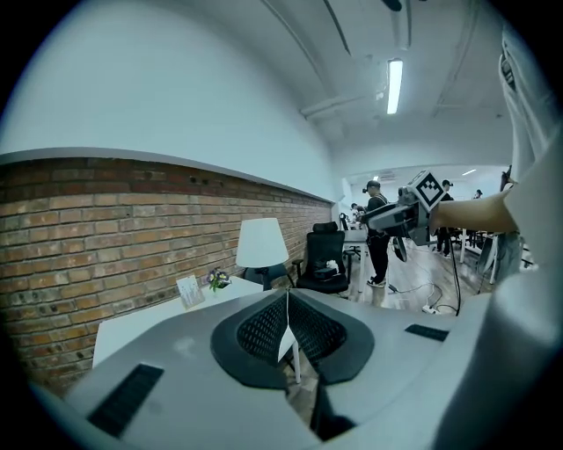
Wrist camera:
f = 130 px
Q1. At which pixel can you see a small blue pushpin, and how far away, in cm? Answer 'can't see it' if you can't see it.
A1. can't see it

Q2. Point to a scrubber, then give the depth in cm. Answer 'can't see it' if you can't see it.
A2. can't see it

Q3. At which pixel can you see a lamp, and how far away, in cm? Answer 'can't see it' if you can't see it.
A3. x=260, y=243, 46.4 cm

Q4. Compute the depth of the spot at x=349, y=155 in camera coordinates.
A4. 283.6 cm

